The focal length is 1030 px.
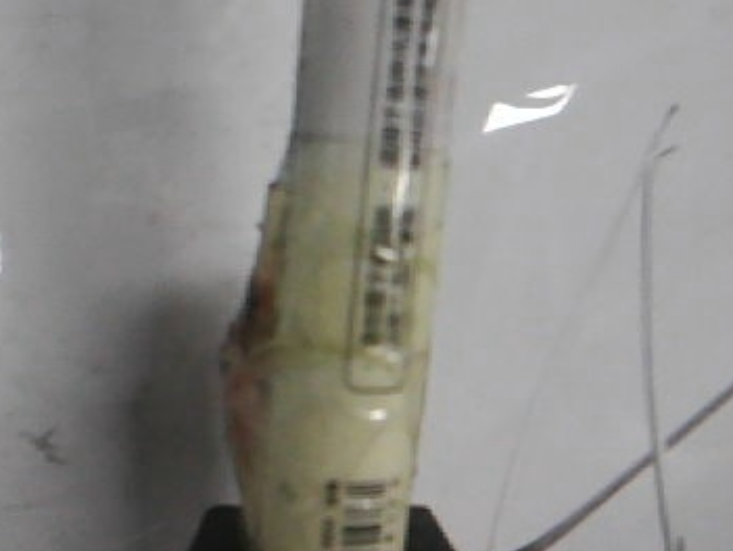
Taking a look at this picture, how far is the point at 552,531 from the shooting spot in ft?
0.569

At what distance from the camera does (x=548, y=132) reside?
16.0 cm

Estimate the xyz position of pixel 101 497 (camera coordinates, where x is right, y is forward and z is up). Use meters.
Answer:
(-0.033, 0.125, -0.027)

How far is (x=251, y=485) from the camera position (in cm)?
8.7

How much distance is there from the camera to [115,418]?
0.125m

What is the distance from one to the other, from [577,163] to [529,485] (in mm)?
52

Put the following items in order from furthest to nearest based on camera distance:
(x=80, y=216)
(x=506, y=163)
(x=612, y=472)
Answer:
(x=612, y=472) > (x=506, y=163) > (x=80, y=216)

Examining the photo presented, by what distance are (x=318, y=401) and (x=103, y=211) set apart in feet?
0.163

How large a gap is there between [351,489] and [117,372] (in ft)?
0.167

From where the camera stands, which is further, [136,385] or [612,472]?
[612,472]

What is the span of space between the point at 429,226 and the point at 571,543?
4.43 inches

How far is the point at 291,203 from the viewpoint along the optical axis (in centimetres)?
8.1

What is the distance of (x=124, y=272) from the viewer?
122mm

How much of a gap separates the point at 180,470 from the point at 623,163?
0.088 meters

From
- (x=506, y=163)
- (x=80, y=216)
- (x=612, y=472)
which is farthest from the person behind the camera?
(x=612, y=472)

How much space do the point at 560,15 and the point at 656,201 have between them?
3.9 centimetres

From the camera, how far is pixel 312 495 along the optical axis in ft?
0.271

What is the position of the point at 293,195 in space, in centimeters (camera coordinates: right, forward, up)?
(-0.6, 8.0, 0.6)

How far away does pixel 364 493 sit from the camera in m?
0.083

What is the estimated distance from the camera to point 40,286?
0.381 feet

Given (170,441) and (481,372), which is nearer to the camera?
(170,441)

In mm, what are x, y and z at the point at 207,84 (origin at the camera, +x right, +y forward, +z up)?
(-19, 124, 23)
